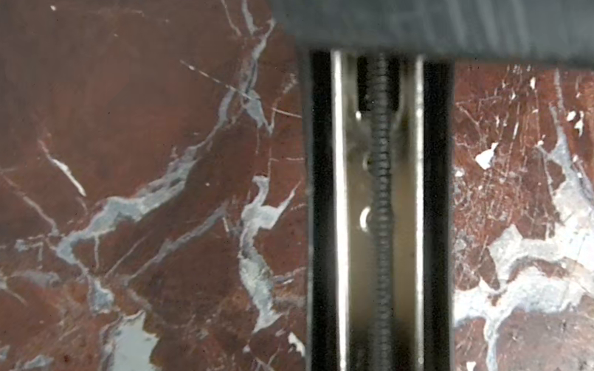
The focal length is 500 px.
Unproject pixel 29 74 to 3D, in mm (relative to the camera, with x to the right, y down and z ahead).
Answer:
(-77, -31, 166)

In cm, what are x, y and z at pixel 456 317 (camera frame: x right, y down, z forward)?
(4.9, 3.8, 14.5)

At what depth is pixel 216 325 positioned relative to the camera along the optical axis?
0.15 metres

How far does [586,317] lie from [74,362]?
0.500 feet

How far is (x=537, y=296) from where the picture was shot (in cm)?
14.4

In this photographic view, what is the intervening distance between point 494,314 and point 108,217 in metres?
0.12

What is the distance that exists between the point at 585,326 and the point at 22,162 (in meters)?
0.18

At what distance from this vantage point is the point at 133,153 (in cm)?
16.0

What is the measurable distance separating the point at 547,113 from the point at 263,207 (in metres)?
0.10

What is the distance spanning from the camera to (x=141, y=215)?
0.517ft

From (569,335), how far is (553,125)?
6.3 centimetres

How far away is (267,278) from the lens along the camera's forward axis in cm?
15.2

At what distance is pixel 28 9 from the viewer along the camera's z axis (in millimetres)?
168

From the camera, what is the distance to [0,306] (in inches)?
6.20

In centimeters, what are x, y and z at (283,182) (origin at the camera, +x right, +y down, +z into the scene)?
(-0.3, -0.1, 15.5)

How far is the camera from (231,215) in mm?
155

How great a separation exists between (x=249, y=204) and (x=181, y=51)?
0.05 metres

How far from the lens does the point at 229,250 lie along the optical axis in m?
0.15
